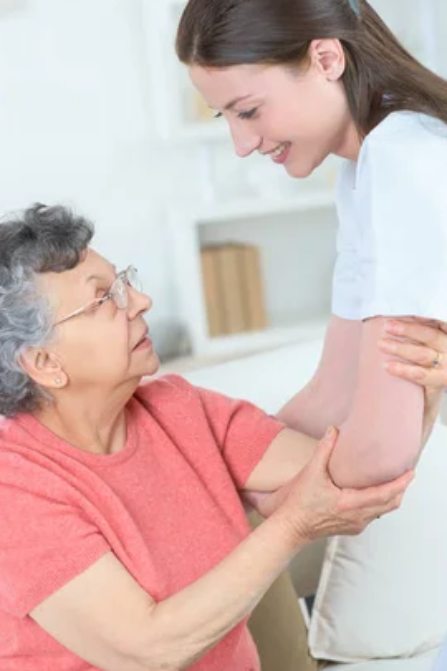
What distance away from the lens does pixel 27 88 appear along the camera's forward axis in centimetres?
489

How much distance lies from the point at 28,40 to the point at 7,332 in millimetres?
3212

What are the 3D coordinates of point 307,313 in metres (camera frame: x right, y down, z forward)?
(0.32, -0.08, 5.32)

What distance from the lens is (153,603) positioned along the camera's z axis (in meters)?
1.73

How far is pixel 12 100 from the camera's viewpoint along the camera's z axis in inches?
192

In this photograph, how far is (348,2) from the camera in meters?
1.71

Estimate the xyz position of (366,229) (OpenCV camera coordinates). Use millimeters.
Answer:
(165, -122, 1587)

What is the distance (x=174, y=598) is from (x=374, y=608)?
2.41 feet

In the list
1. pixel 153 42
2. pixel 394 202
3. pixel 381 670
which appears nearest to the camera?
pixel 394 202

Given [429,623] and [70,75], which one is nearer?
[429,623]

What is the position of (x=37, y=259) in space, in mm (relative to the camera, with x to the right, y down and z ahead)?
(-248, -101, 1845)

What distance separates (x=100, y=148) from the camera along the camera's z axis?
4.99 metres

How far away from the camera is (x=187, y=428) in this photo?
2.00 m

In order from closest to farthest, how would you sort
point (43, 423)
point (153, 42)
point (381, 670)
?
point (43, 423) → point (381, 670) → point (153, 42)

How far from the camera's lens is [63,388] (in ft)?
6.17

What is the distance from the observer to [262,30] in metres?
1.67

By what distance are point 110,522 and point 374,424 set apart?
419 mm

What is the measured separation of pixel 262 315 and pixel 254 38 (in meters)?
3.36

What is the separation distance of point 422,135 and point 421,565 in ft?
3.49

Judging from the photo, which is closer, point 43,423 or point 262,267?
point 43,423

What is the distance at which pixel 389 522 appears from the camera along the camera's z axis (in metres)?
2.41

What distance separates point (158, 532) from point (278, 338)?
3.08 meters

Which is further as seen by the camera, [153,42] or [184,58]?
[153,42]
